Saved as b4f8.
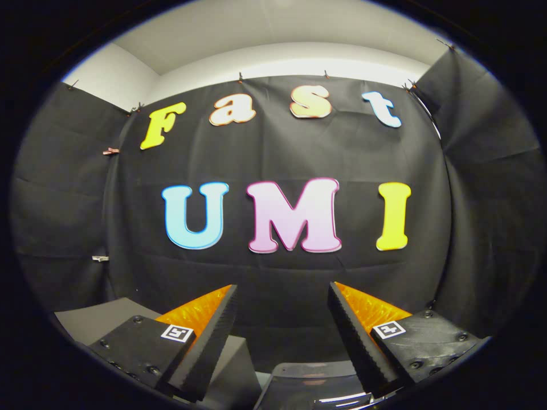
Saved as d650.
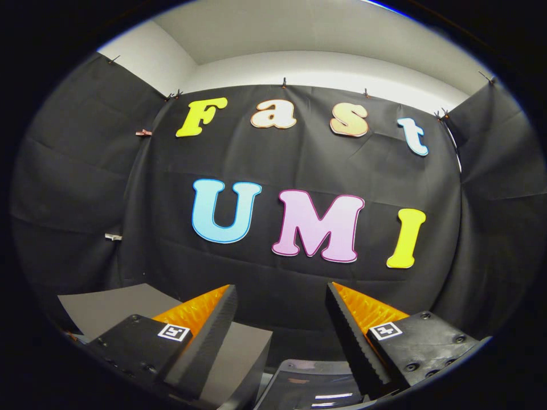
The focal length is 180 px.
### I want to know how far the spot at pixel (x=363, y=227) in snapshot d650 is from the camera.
Approx. 69.8 cm.

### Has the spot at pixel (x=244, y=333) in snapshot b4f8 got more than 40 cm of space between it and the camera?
Yes.

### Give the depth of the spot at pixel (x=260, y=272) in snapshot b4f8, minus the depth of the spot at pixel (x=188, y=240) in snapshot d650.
-15.0 cm.

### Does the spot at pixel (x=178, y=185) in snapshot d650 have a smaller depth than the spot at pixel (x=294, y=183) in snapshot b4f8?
No.

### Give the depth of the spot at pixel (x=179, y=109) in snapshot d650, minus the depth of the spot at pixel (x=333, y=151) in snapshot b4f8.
23.3 cm.

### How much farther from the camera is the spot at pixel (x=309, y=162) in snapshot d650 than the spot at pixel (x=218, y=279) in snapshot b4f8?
11.1 cm.

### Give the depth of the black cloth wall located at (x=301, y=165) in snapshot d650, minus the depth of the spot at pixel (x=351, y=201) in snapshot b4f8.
12.9 cm.

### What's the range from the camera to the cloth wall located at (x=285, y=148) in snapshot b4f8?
Approx. 69.7 cm.

